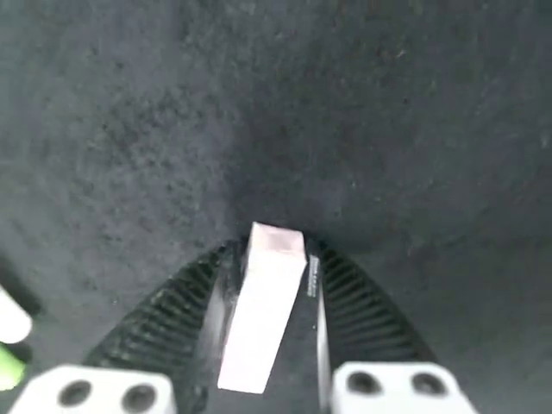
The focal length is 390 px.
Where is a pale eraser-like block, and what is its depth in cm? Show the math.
Pixel: (263, 319)
Edge pixels: (236, 305), (289, 317)
Apparent size = √((289 − 236)² + (317 − 305)²) = 54 px
Real size ≈ 1.7 cm
Distance from the camera = focal length × real size / apparent size = 390 × 1.7 / 54 = 12.3 cm
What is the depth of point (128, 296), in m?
0.136
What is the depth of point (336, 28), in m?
0.089
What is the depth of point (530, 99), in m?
0.095
